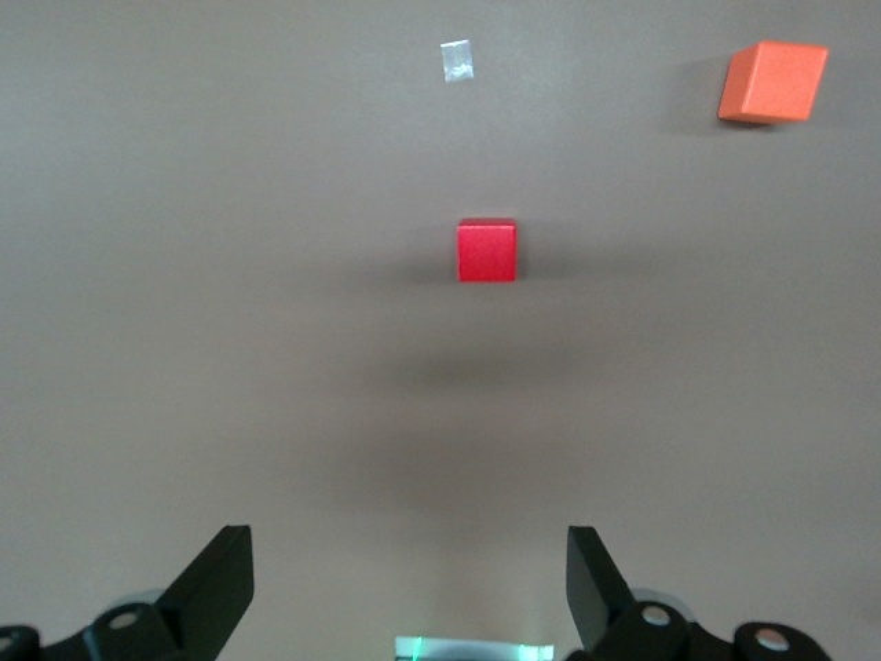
The span of the red block from edge to edge is 0.052 m.
From the viewpoint of this photo, the red block is 0.453 m away.
